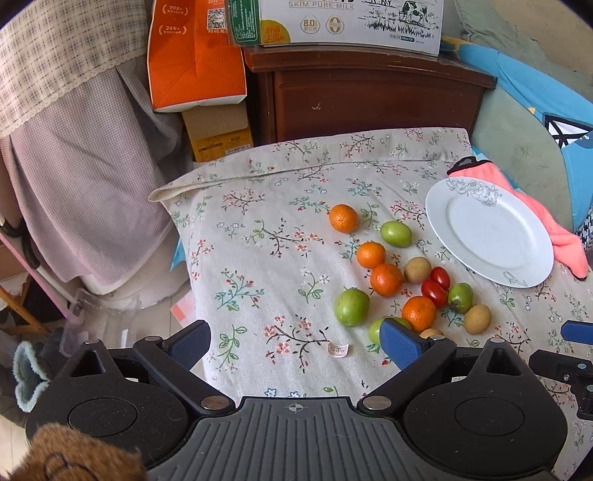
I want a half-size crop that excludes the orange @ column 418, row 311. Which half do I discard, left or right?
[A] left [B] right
B
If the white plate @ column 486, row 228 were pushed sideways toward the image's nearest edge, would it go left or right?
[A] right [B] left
A
